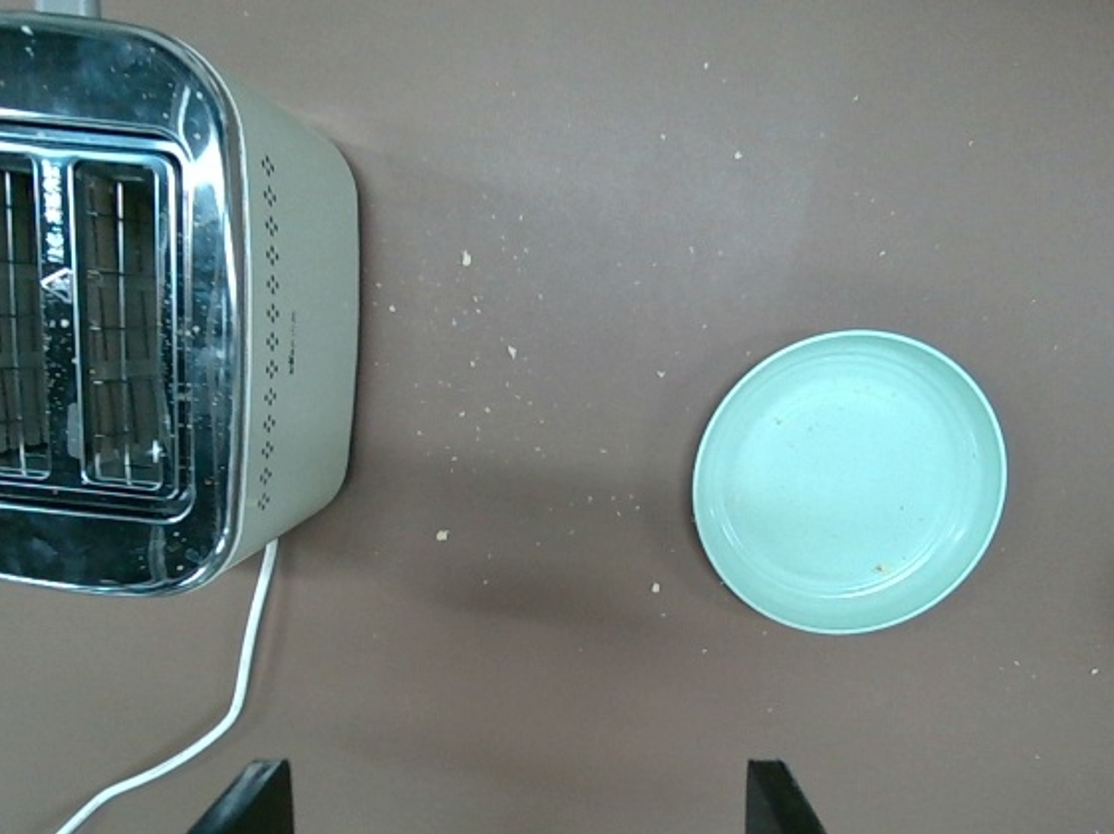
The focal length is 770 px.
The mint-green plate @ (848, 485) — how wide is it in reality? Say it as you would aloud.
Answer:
twenty centimetres
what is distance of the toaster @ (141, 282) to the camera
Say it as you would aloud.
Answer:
thirty-seven centimetres
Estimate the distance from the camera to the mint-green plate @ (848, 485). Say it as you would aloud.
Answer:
fifty-one centimetres
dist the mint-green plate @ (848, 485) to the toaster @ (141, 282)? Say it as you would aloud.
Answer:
forty-three centimetres
